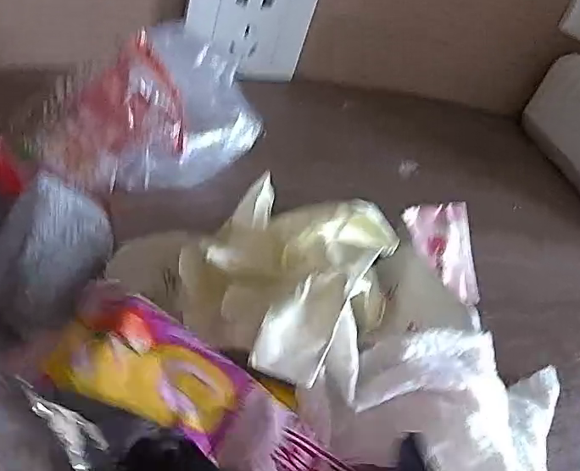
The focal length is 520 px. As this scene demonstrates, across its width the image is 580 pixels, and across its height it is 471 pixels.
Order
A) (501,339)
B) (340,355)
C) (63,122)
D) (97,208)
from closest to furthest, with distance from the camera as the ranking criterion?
(340,355) → (97,208) → (63,122) → (501,339)

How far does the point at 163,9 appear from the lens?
31.8 centimetres

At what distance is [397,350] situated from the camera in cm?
15.1

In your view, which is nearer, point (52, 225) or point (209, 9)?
point (52, 225)

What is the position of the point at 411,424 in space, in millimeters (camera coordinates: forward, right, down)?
(142, 36, 55)

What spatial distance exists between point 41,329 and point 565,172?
397 millimetres

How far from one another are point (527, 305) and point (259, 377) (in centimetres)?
18.0

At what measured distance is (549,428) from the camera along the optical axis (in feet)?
0.642

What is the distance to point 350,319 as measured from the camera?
147 mm

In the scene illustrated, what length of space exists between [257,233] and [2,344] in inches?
4.03

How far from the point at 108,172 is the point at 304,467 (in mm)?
155

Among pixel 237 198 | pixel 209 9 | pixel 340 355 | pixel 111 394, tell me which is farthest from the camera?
pixel 209 9

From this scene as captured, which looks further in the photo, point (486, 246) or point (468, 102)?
point (468, 102)

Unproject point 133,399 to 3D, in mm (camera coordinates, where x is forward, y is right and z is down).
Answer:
(98, -32, 32)

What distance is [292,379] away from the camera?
138 millimetres

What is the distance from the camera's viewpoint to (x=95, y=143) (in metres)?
0.207

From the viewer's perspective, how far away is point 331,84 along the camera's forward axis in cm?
38.9

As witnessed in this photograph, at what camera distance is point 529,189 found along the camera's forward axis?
358mm

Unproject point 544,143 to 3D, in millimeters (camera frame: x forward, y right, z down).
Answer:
(411, 218, -87)

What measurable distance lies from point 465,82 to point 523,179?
10.4 centimetres

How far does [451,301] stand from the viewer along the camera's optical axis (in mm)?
175

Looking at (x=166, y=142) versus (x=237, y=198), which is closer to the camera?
(x=166, y=142)

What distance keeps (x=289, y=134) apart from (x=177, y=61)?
101 mm
